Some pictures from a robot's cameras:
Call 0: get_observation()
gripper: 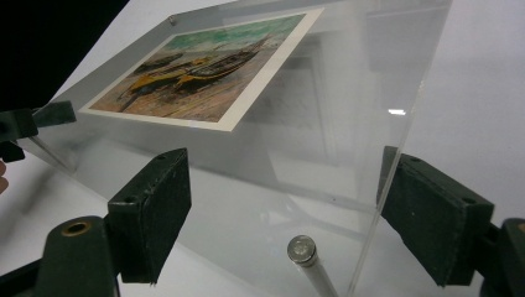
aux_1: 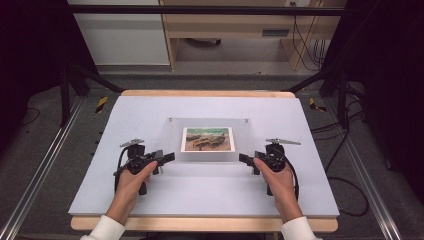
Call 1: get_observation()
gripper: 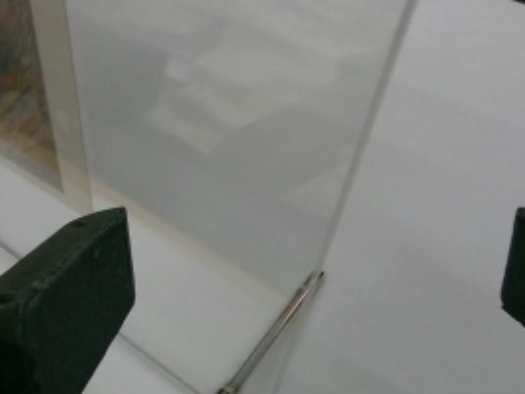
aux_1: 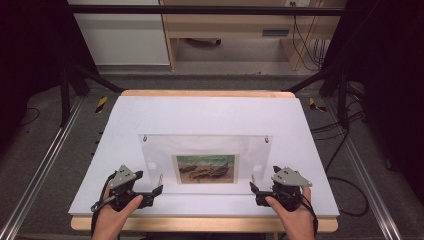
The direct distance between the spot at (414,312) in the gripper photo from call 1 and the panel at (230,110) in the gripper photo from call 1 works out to 15.6 cm.
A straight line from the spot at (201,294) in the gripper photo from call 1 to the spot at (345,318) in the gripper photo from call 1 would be 6.1 cm long.
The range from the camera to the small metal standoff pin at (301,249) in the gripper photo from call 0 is 7.1 cm.
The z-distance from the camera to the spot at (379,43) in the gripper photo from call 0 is 18.3 cm.
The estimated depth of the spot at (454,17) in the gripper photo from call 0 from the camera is 16.5 cm.
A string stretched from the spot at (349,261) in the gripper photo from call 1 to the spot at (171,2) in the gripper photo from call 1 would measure 27.2 cm.
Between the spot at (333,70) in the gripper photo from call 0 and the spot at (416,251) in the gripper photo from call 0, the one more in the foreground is the spot at (416,251) in the gripper photo from call 0.
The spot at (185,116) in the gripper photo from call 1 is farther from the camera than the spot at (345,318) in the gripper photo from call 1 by 8.2 cm.
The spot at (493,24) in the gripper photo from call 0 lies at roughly 15.1 cm from the camera.
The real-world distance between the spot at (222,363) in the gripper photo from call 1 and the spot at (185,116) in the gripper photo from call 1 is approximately 14.9 cm.
